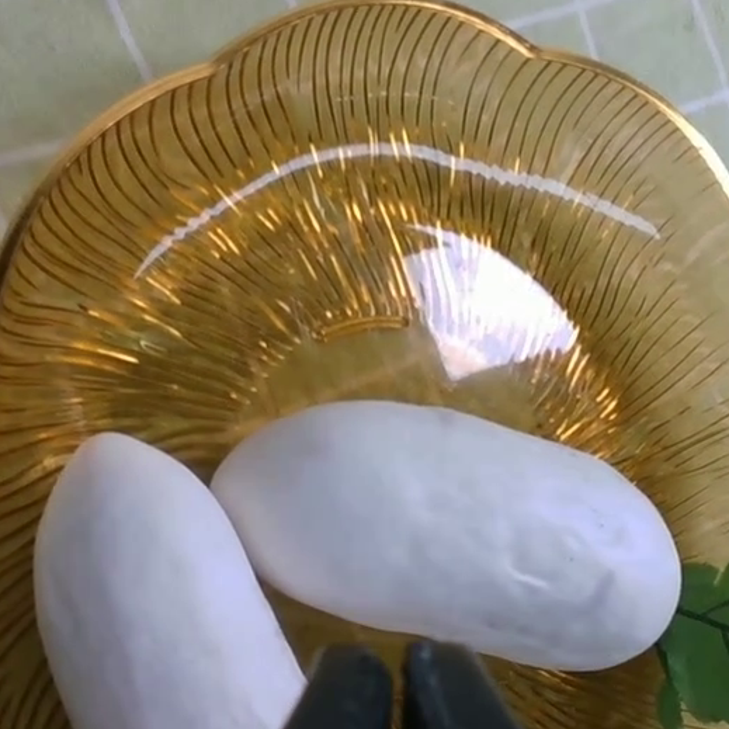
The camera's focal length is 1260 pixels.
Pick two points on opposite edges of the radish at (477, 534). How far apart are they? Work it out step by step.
Actual size ≈ 12.2 cm
Edge pixels: (216, 472), (678, 582)
Size in pixels = √((678 − 216)² + (582 − 472)²) = 475 px
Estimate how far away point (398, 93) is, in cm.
31.7
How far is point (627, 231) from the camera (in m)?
0.368
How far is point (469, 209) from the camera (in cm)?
35.1
